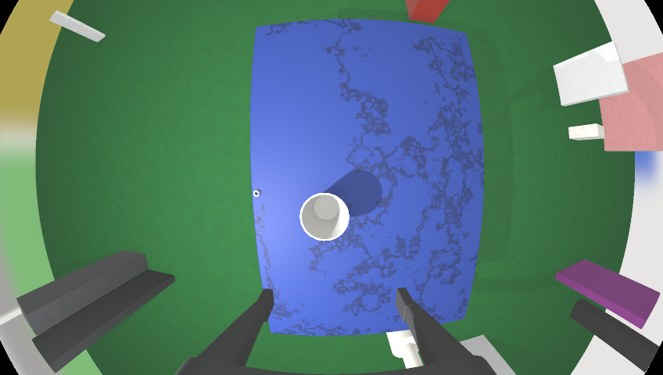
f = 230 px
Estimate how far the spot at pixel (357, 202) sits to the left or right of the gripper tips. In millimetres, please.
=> 51 millimetres right
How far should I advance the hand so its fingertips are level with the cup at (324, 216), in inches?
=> 13.7 inches
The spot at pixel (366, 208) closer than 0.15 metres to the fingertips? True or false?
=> False
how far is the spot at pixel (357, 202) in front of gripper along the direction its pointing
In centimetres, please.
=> 35.2 centimetres
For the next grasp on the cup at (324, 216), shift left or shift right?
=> Left
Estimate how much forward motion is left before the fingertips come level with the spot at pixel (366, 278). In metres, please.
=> 0.350 metres
